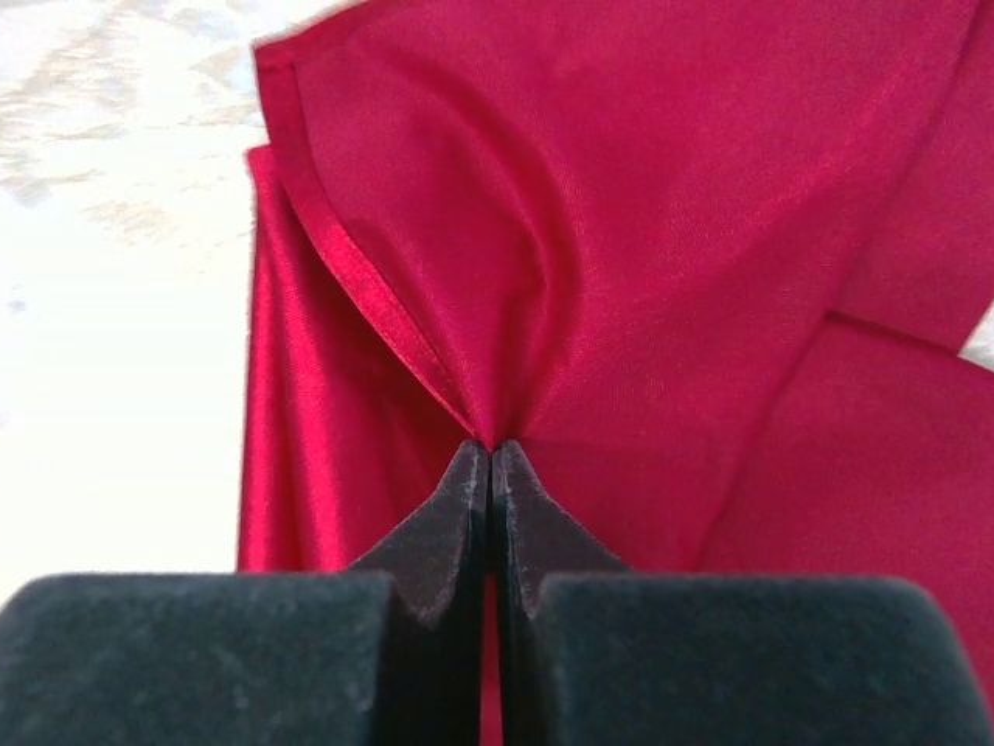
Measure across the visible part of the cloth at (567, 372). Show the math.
Physical size: about 18.6 cm
Endpoints: (250, 372), (985, 372)
Apparent size = 985 - 250 = 735 px
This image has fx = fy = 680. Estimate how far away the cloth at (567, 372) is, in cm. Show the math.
Depth = focal length * physical size / apparent size = 680 * 18.6 / 735 = 17.2 cm
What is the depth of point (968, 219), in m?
0.17
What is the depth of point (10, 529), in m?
0.18
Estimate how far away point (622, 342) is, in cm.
15.9
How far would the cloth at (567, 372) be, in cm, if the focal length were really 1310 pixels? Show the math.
Depth = focal length * physical size / apparent size = 1310 * 18.6 / 735 = 33.2 cm
